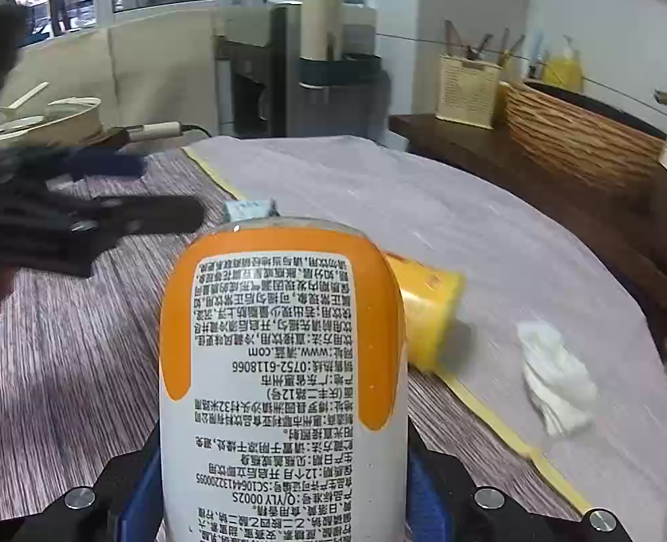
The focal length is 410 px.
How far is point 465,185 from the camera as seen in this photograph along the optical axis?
524mm

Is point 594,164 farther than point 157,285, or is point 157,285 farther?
point 594,164

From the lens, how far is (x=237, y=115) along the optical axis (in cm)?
114.4

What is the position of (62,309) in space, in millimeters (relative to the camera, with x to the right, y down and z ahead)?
(-233, 29, 302)

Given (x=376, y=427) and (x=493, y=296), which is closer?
(x=376, y=427)

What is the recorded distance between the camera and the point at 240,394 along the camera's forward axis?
79mm

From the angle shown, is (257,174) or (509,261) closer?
(509,261)

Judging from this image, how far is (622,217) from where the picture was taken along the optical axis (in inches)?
20.68

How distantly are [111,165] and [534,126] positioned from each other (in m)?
0.635

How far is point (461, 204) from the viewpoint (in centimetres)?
47.6

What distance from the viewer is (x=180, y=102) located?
1.079 metres

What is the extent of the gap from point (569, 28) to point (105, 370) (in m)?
1.171

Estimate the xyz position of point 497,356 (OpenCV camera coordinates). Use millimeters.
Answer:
(124, 61, 287)

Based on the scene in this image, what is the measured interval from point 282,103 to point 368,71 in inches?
8.45

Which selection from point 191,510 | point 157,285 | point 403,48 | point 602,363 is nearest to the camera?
point 191,510

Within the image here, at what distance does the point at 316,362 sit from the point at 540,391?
0.696 ft

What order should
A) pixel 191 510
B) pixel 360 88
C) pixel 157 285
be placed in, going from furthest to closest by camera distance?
pixel 360 88
pixel 157 285
pixel 191 510

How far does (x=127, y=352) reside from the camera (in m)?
0.271

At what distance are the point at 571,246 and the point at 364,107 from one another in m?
0.714

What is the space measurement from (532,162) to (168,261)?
0.640 meters

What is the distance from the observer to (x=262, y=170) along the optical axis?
0.525 meters

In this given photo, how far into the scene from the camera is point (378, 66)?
89.5 cm

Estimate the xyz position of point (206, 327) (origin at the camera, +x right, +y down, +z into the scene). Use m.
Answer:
(-0.027, 0.012, 0.085)
